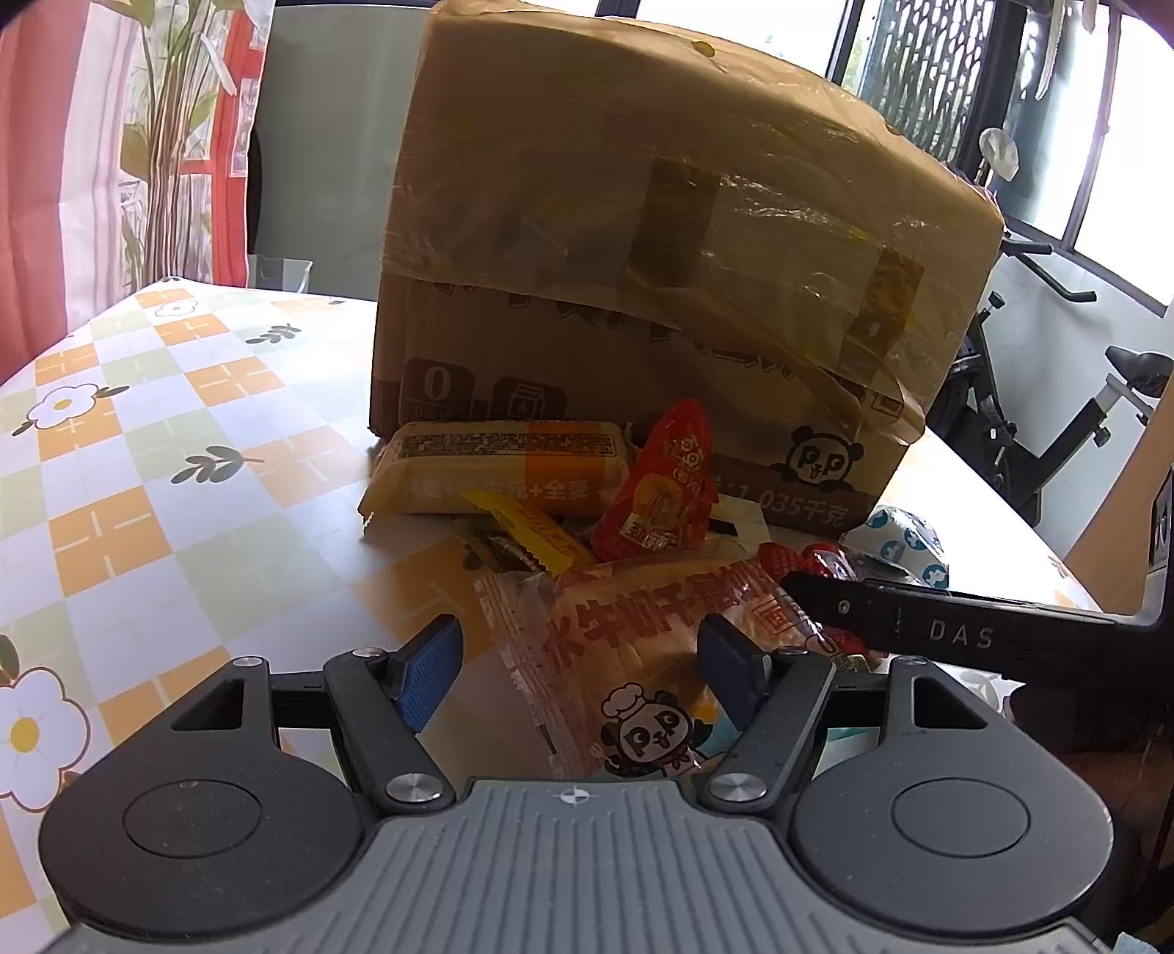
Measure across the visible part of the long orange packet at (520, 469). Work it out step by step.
Real size ≈ 10.8 cm
Edges: (375, 468), (627, 470)
Size in pixels = √((627 - 375)² + (470 - 468)²) = 252 px
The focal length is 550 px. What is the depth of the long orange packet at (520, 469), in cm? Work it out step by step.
Distance from the camera = focal length · real size / size in pixels = 550 · 10.8 / 252 = 23.6 cm
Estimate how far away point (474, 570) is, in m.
0.222
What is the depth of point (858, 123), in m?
0.172
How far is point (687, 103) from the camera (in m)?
0.175
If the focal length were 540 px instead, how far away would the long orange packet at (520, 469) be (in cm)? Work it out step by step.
Distance from the camera = focal length · real size / size in pixels = 540 · 10.8 / 252 = 23.1 cm
